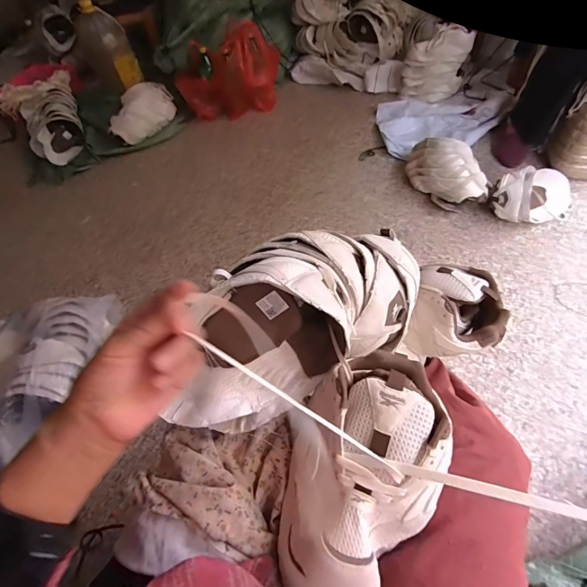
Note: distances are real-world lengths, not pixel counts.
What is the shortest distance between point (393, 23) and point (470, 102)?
524 millimetres

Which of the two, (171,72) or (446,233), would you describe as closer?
(446,233)

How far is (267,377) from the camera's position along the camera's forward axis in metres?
0.398

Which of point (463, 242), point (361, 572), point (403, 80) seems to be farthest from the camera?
point (403, 80)

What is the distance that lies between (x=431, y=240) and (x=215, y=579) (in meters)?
0.956

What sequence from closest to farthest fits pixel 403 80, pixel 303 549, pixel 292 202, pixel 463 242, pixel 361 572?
pixel 361 572
pixel 303 549
pixel 463 242
pixel 292 202
pixel 403 80

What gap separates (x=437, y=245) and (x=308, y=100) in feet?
2.962

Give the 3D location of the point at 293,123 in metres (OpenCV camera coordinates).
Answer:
(0.001, -0.682, 1.442)

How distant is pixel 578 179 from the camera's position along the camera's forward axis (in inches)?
43.39

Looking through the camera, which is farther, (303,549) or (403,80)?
(403,80)

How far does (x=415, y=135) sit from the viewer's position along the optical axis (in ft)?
4.240

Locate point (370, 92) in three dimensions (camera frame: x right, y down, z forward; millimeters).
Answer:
(316, -830, 1488)

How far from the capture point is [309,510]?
0.334m

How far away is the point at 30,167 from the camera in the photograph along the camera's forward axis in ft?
4.368

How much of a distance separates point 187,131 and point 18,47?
1116mm

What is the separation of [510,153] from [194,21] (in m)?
1.281

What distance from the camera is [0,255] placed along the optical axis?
3.907ft

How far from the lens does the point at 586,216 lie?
1.027 meters

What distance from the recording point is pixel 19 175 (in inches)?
52.08

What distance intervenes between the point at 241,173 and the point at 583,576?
4.347 feet

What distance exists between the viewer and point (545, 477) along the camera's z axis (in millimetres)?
686

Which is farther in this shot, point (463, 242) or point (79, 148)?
point (79, 148)

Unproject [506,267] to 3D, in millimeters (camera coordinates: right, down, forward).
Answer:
(565, -70, 957)
